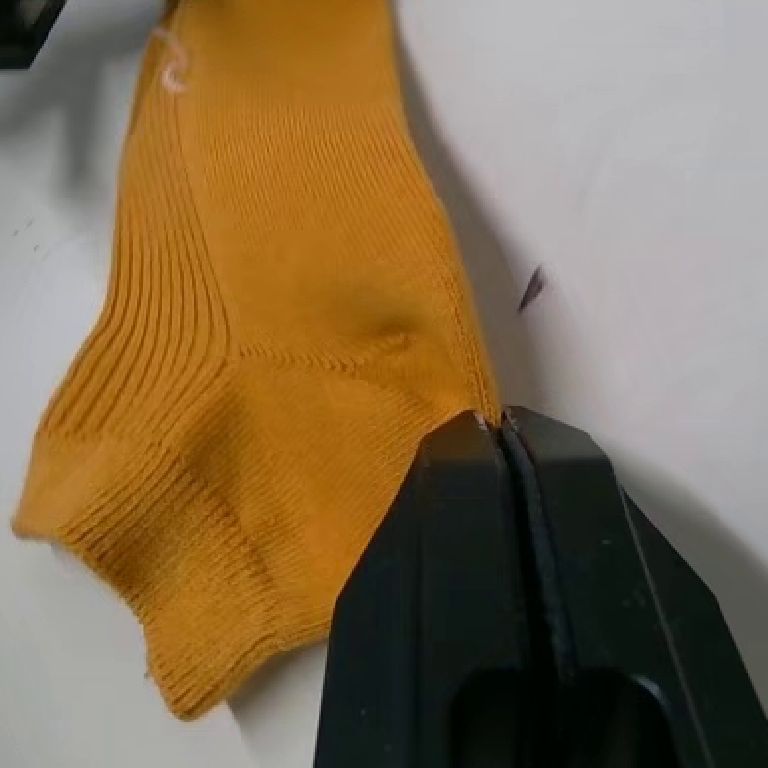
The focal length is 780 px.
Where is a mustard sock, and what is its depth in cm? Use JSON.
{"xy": [240, 414], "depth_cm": 12.4}
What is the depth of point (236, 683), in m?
0.11
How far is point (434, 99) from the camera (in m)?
0.14
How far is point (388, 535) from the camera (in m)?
0.07
